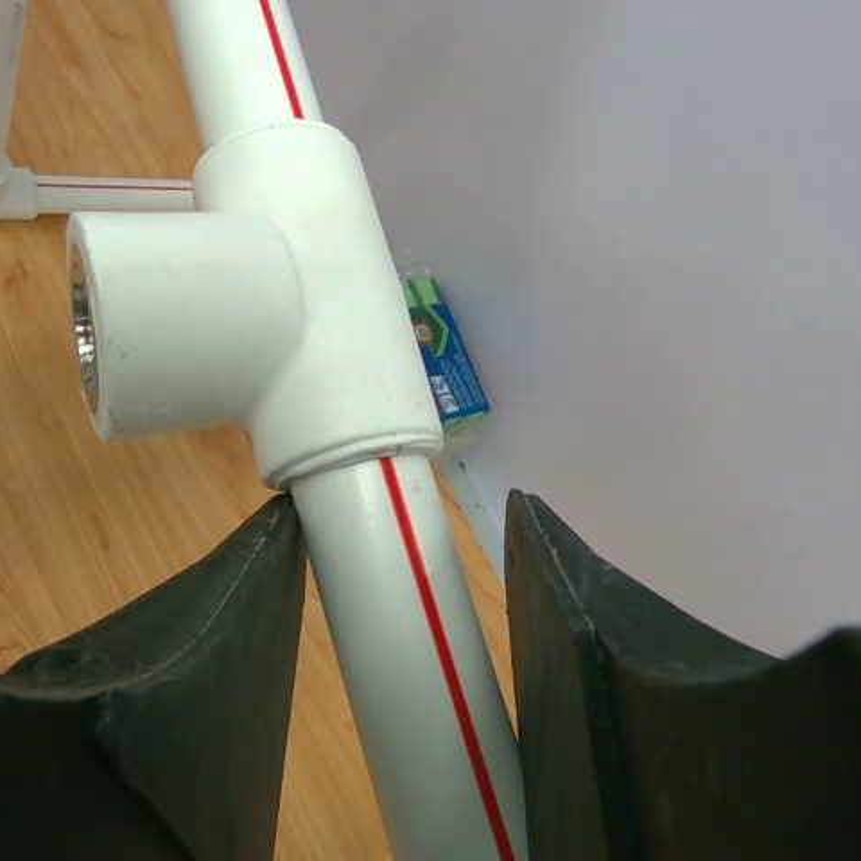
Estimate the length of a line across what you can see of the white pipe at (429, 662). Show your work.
Actual span ≈ 2.3 cm
Edge pixels: (347, 686), (485, 647)
Apparent span = √((485 − 347)² + (686 − 647)²) = 143 px
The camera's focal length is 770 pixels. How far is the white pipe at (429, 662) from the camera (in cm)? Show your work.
Depth = focal length × actual span ÷ apparent span = 770 × 2.3 ÷ 143 = 12.4 cm
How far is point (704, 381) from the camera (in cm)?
47.0
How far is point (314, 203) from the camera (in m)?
0.133
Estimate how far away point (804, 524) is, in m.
0.450
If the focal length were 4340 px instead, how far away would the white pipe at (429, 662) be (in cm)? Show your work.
Depth = focal length × actual span ÷ apparent span = 4340 × 2.3 ÷ 143 = 69.8 cm
